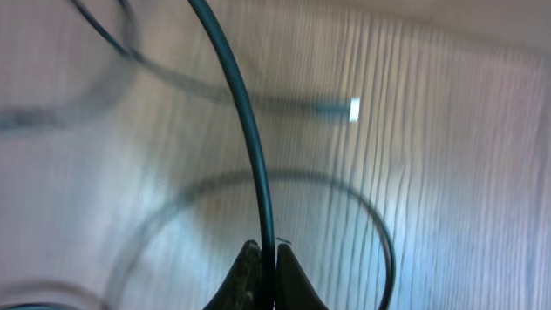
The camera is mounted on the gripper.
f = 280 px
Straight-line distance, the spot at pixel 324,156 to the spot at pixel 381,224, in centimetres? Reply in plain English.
A straight line from the spot at pixel 324,156 to the spot at pixel 381,224 would be 7.5 centimetres long.

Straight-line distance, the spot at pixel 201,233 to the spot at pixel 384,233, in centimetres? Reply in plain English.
A straight line from the spot at pixel 201,233 to the spot at pixel 384,233 would be 14.8 centimetres long.

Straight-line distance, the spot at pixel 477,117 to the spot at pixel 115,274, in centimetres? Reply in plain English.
A straight line from the spot at pixel 477,117 to the spot at pixel 115,274 would be 32.4 centimetres long.

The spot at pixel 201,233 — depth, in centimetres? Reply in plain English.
The distance from the camera to the spot at pixel 201,233 is 20.4 centimetres.

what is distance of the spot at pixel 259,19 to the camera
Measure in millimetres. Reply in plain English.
The spot at pixel 259,19 sits 216 millimetres from the camera.

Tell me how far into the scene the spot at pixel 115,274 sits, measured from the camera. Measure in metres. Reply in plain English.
In this image, the depth of the spot at pixel 115,274 is roughly 0.192 metres.

